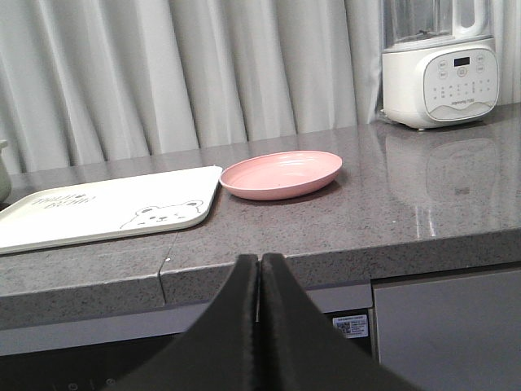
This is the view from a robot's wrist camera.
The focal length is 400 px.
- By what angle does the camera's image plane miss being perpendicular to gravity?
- 70 degrees
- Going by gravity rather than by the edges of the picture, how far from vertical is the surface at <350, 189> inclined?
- 90 degrees
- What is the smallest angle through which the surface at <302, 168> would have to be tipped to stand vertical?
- 79 degrees
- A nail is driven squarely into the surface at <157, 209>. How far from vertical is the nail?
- 1 degree
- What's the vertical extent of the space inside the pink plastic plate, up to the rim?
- 23 millimeters
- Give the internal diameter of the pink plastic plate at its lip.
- 189 millimeters
